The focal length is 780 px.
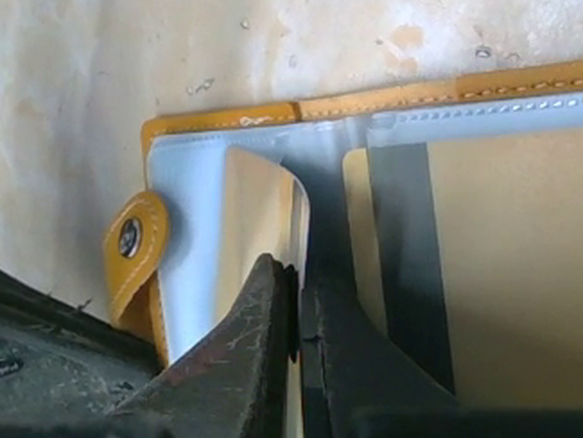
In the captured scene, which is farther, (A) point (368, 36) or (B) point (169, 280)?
(B) point (169, 280)

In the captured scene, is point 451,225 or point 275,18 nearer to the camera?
point 451,225

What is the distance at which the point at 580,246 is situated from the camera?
112mm

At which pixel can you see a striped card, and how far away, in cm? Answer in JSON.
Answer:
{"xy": [535, 268], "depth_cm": 11.8}

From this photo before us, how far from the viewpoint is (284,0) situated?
158 mm

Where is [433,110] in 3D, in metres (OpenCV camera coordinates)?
(0.024, -0.018, 0.129)

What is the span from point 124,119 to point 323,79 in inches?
3.07

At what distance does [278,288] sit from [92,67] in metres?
0.121

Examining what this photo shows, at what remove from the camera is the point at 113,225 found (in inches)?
8.05

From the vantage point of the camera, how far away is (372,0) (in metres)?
0.140

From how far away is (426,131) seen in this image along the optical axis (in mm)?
130

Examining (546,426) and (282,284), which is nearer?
(546,426)

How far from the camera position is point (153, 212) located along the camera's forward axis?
0.620ft

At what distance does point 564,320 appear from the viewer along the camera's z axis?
0.379 feet

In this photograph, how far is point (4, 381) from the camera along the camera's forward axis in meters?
0.195

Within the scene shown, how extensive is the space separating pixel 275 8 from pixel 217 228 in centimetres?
5.1

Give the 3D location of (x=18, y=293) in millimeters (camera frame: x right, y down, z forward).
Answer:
(-68, 18, 199)

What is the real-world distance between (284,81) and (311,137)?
1.7 cm
